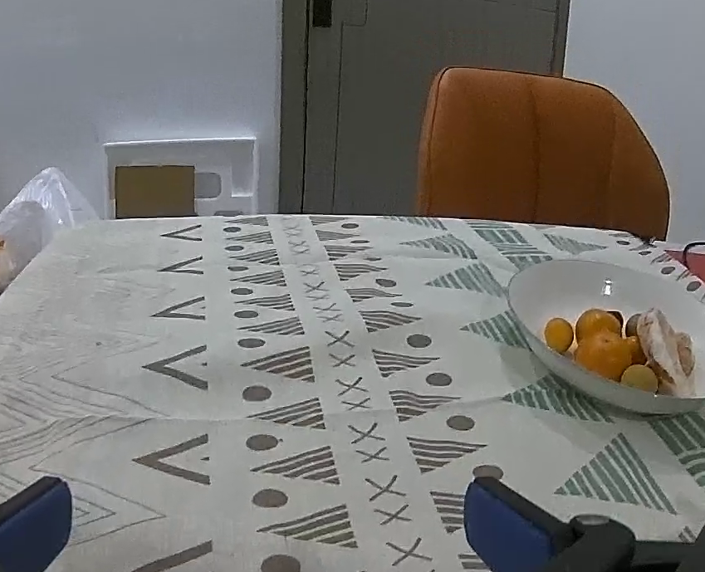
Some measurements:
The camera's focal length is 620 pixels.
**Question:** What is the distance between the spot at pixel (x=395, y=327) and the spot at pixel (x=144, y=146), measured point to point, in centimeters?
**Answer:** They're about 146.3 cm apart.

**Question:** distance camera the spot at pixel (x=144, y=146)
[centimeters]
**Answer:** The camera is 170.6 cm from the spot at pixel (x=144, y=146).

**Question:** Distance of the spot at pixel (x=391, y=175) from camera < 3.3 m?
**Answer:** Yes.

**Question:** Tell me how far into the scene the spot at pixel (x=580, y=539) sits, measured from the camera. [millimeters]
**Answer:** About 89 mm from the camera.

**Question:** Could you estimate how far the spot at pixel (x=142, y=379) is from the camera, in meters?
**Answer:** I'd say 0.379 m.

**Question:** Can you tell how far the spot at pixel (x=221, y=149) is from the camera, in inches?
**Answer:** Estimated at 69.6 in.

